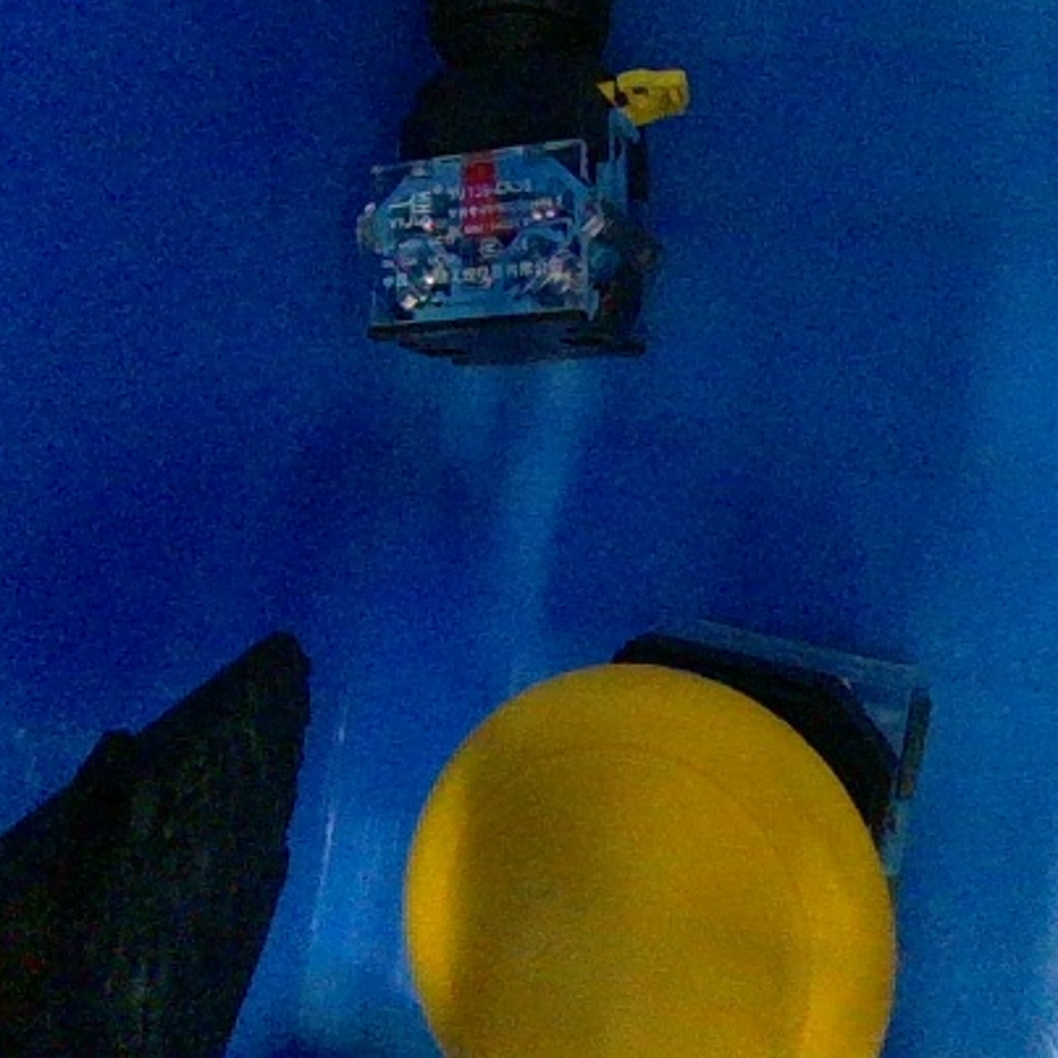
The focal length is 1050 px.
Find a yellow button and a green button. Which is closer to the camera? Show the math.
Yellow button: pixel (649, 875), depth ≈ 7.6 cm
Green button: pixel (500, 61), depth ≈ 15.1 cm
Compare the depths: 7.6 < 15.1
Closer: yellow button
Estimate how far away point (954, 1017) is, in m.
0.14
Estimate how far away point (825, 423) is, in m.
0.16
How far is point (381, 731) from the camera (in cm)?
16.5
